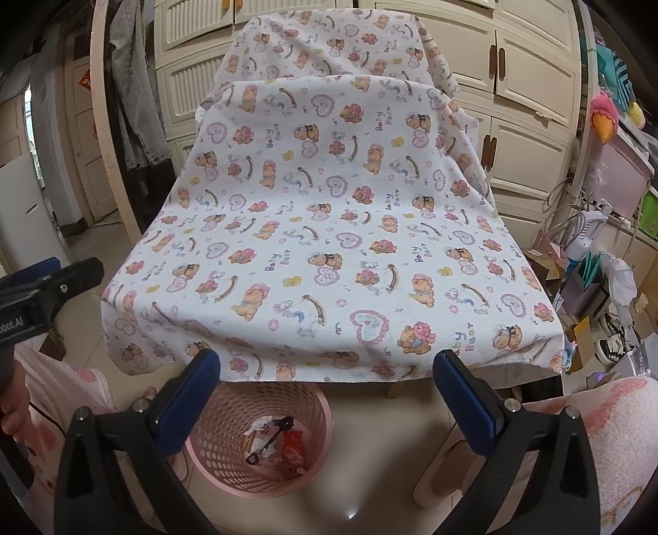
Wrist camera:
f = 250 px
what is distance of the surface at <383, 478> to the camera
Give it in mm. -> 402 millimetres
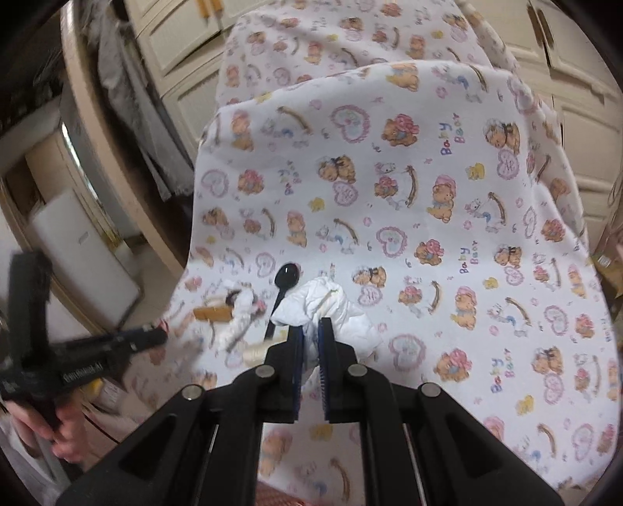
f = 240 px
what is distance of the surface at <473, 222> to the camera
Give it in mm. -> 197 millimetres
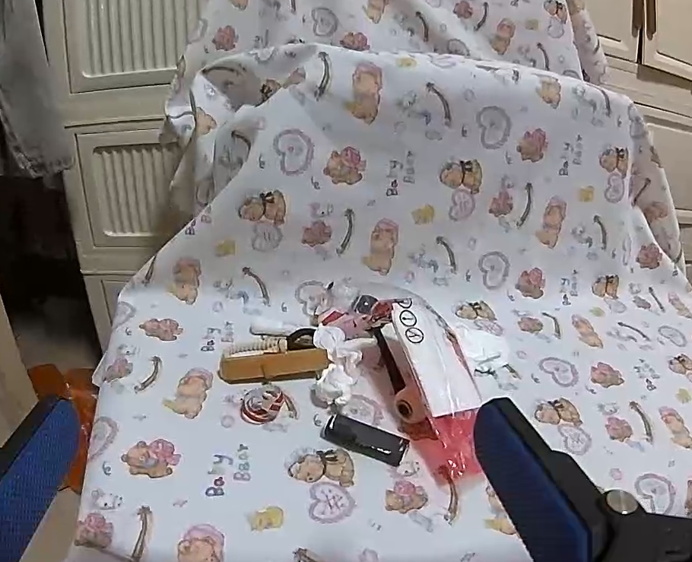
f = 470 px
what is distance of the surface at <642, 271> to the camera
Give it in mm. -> 448 millimetres
